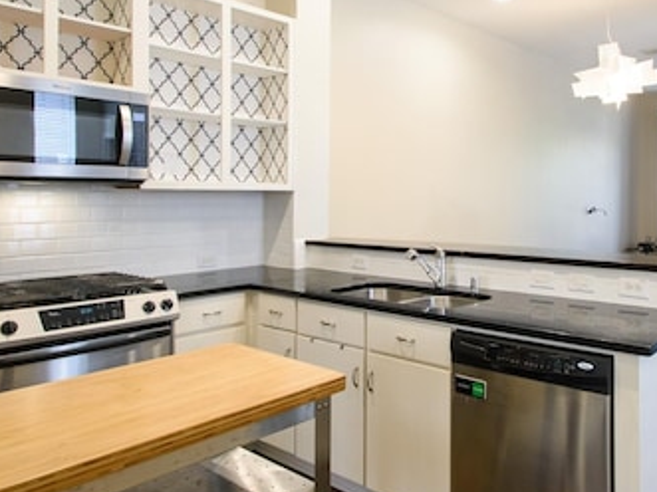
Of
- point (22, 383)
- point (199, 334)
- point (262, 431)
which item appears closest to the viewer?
point (262, 431)

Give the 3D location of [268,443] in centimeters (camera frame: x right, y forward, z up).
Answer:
(-24, 280, -87)

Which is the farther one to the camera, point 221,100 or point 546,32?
point 546,32

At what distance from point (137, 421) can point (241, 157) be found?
2.47 meters

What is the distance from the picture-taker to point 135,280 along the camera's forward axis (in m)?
2.84

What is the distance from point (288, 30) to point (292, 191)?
972mm

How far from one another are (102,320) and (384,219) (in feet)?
7.97

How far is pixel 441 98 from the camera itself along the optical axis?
4.95 m

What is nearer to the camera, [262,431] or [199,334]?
[262,431]

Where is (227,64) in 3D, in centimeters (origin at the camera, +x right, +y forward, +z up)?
(-54, 320, 100)

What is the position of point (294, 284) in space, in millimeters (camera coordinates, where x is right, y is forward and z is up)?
(-151, 3078, -185)

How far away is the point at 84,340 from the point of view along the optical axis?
2.55 m

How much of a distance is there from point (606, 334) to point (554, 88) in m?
5.35

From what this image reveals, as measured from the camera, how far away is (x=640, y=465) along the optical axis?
5.75ft

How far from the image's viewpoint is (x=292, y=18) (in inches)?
136

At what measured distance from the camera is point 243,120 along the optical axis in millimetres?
3368

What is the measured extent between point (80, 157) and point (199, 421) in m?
1.70

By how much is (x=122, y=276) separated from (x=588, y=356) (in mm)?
2193

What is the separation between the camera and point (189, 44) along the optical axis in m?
3.36

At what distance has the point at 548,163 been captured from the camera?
6.44 m

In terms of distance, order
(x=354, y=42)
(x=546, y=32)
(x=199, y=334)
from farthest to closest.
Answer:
(x=546, y=32) → (x=354, y=42) → (x=199, y=334)

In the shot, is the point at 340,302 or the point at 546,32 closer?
the point at 340,302

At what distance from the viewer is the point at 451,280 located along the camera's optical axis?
9.65 ft
